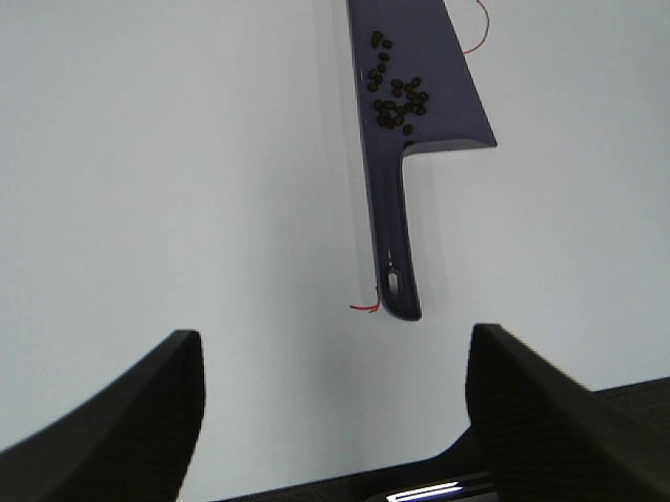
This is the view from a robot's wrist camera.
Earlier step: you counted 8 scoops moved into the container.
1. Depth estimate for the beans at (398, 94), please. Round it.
Around 17 inches
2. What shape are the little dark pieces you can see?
They are small and roughly oval.
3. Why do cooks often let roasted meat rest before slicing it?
Resting helps the meat keep more of its juices when it is cut.
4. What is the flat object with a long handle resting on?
It is resting on a white tabletop.
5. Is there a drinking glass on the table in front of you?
No, there is no drinking glass on the table.
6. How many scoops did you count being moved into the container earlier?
You counted 8 scoops.
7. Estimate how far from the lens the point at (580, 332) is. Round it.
Around 16 inches
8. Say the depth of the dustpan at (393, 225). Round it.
Around 17 inches
